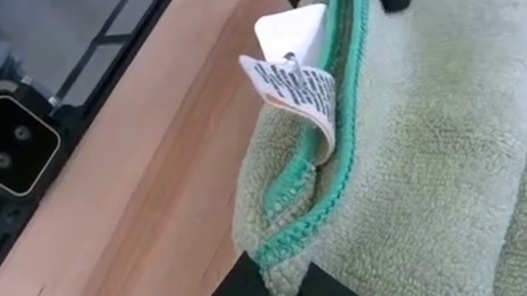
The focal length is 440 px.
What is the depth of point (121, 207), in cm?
21.9
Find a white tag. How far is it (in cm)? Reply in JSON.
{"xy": [294, 87], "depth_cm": 11.2}
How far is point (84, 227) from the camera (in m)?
0.223
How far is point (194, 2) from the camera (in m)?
0.289
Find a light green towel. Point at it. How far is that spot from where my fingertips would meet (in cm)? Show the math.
Where the fingertips would meet: pixel (283, 271), depth ~ 10.9 cm
Light green towel: pixel (395, 214), depth ~ 11.8 cm
Ahead = object depth - fingertip depth = 11.8 - 10.9 = 0.9 cm
Right of the fingertips ~ 3.2 cm
Down from the fingertips ~ -1.4 cm
Total distance = sqrt(ahead**2 + right**2 + down**2) = sqrt(0.9**2 + 3.2**2 + (-1.4)**2) = 3.6 cm
